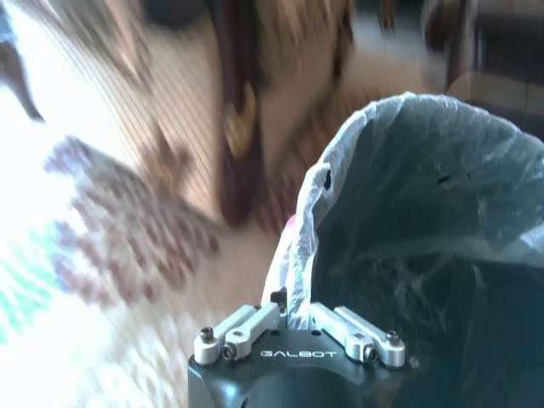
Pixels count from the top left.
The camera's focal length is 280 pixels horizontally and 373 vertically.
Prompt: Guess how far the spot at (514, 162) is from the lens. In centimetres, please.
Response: 21.2 centimetres.

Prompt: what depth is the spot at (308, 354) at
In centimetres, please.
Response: 13.3 centimetres.

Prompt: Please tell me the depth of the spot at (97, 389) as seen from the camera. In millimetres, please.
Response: 574 millimetres.

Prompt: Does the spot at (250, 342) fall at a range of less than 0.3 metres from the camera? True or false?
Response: True.

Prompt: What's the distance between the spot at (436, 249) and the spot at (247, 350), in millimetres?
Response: 214 millimetres.

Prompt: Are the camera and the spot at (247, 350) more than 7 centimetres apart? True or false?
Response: True.

